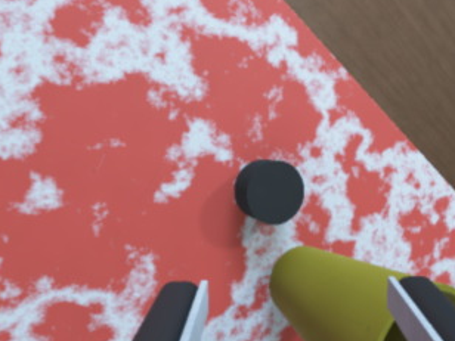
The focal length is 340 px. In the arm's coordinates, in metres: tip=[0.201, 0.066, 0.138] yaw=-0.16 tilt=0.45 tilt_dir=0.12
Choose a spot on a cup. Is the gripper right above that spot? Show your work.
Cup: at (353, 337)
Spot straight below the gripper: (200, 221)
Gap right in the picture ≈ 0.041 m
Gap up in the picture ≈ -0.037 m
Picture right, in the arm's axes = (cos(yaw), sin(yaw)) = (cos(-0.16), sin(-0.16)) = (0.987, -0.159)
Picture up, in the arm's axes = (-sin(yaw), cos(yaw)) = (0.159, 0.987)
Move = gap right × picture right + gap up × picture up = 0.041 × (0.987, -0.159) + (-0.037) × (0.159, 0.987) = (0.035, -0.043) m
New position = tip + move = (0.201, 0.066) + (0.035, -0.043) = (0.236, 0.023) m
Distance to move = √(0.035² + (-0.043)²) = 0.055 m
Lined up (within 0.02 m)? 0.055 ≥ 0.02, so no
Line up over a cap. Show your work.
Cap: at (269, 191)
Spot straight below the gripper: (200, 221)
Gap right in the picture ≈ 0.038 m
Gap up in the picture ≈ 0.018 m
Picture right, in the arm's axes = (cos(yaw), sin(yaw)) = (cos(-0.16), sin(-0.16)) = (0.987, -0.159)
Picture up, in the arm's axes = (-sin(yaw), cos(yaw)) = (0.159, 0.987)
Move = gap right × picture right + gap up × picture up = 0.038 × (0.987, -0.159) + 0.018 × (0.159, 0.987) = (0.040, 0.012) m
New position = tip + move = (0.201, 0.066) + (0.040, 0.012) = (0.241, 0.078) m
Distance to move = √(0.040² + 0.012²) = 0.042 m
Lined up before the move (within 0.02 m)? 0.042 ≥ 0.02, so no
